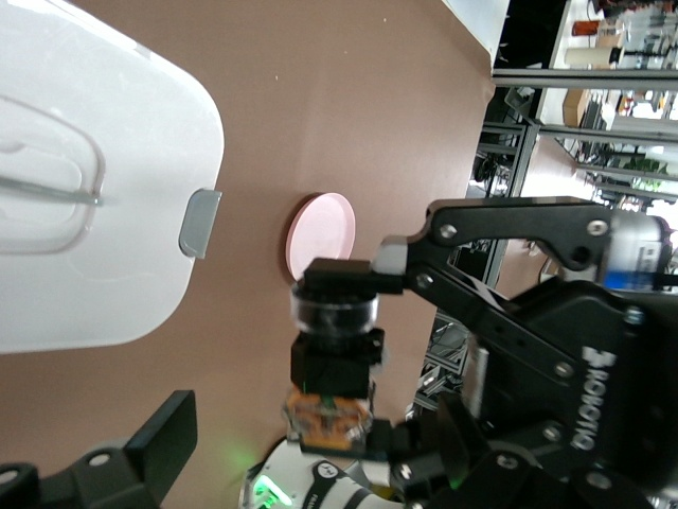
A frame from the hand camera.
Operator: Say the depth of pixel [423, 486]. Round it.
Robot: about 21 cm
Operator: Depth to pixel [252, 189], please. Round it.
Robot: about 61 cm
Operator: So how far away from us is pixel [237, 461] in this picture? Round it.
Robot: about 76 cm
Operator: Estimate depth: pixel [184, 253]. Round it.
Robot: about 37 cm
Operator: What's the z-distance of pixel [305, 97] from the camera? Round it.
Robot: about 65 cm
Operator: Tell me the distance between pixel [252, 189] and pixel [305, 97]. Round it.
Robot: about 17 cm
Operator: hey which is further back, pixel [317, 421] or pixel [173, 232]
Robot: pixel [173, 232]
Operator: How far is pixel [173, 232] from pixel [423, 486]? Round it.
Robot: about 28 cm
